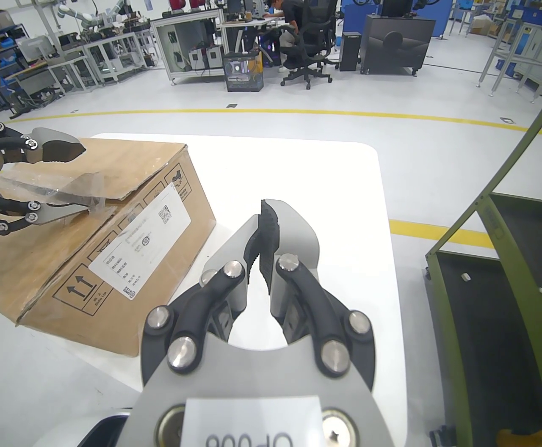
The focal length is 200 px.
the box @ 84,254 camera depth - 0.169 m.
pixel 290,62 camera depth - 2.535 m.
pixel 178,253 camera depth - 0.287 m.
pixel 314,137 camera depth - 1.699 m.
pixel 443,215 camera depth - 1.072 m.
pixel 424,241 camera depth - 0.979 m.
